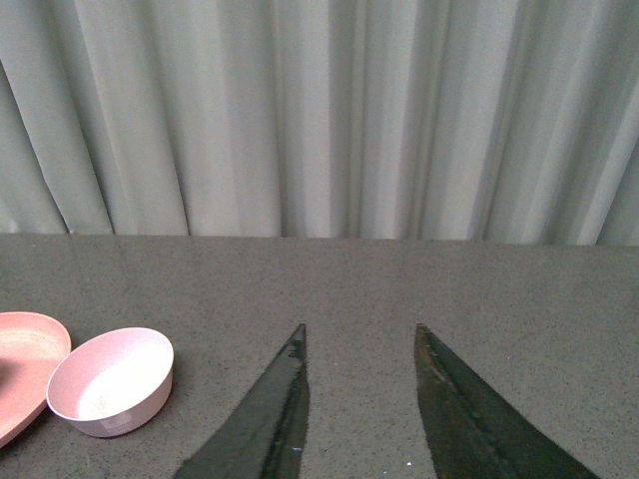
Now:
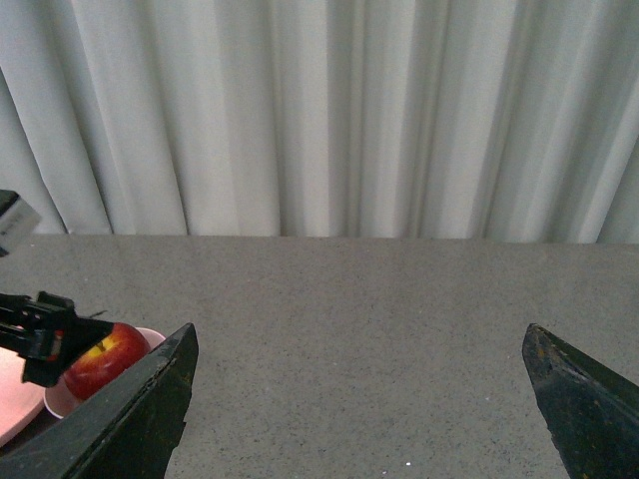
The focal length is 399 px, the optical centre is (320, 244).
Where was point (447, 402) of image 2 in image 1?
hidden
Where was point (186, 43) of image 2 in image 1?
[188, 44]
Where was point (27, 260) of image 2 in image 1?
[28, 260]
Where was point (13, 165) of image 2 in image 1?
[15, 164]
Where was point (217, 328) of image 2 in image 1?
[218, 328]
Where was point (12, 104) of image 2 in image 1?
[14, 104]
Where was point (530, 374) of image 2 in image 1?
on the gripper
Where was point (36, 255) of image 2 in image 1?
[37, 255]
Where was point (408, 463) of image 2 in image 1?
[409, 463]
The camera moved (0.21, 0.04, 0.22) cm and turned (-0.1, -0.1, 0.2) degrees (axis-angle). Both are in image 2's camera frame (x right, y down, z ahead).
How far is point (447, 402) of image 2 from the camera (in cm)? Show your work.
In image 1: hidden, so can't triangulate
Depth ≈ 42.1 cm
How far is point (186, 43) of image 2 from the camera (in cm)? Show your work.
In image 1: (188, 44)
Lens distortion: small
Without the rotation = (188, 44) rotated by (0.1, 0.1, -0.2) degrees = (188, 44)
Parallax in x = 188 − 186 = 2 px, too small to triangulate
Depth ≈ 57.7 cm
